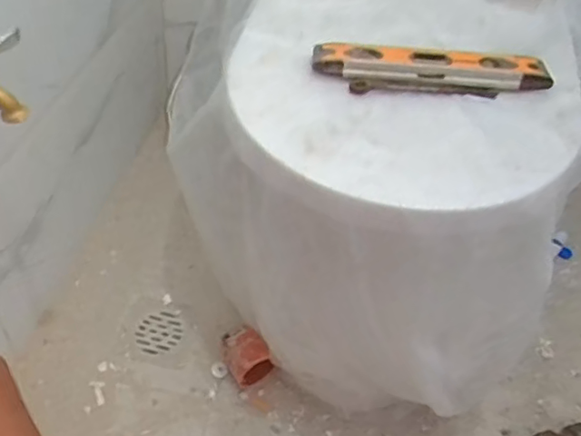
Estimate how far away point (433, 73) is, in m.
0.538
